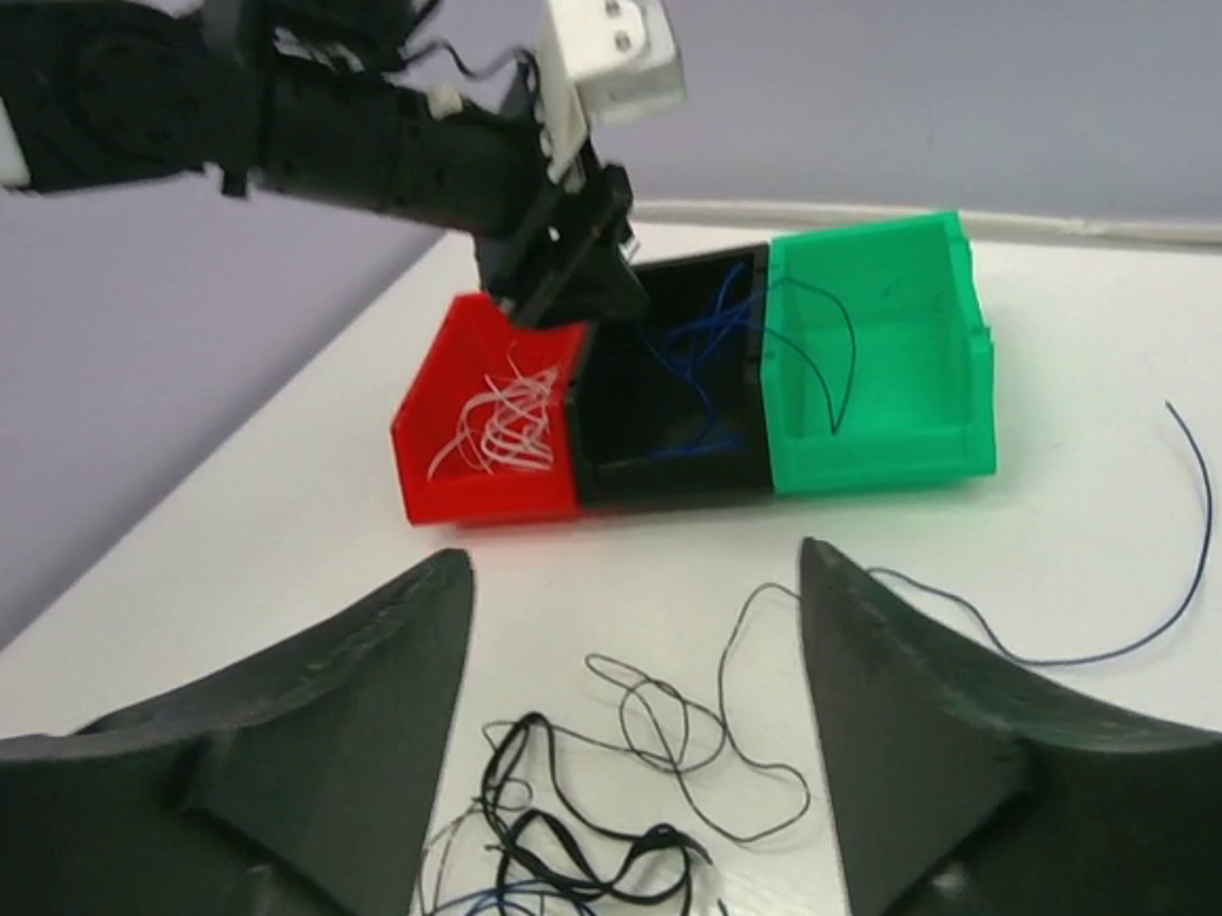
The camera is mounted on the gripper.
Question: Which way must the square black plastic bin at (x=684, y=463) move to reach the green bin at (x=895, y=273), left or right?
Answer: Right.

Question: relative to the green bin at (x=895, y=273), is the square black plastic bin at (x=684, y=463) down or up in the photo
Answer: Down.

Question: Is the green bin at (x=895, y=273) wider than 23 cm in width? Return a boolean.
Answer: False

